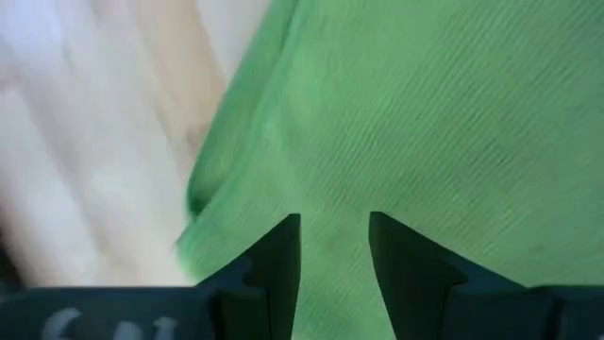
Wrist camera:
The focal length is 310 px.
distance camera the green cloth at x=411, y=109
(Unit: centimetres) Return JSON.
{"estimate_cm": 11.8}
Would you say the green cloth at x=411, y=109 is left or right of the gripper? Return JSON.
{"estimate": "right"}
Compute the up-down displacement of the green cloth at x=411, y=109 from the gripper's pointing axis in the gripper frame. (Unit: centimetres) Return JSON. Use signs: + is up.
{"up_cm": 3.8}
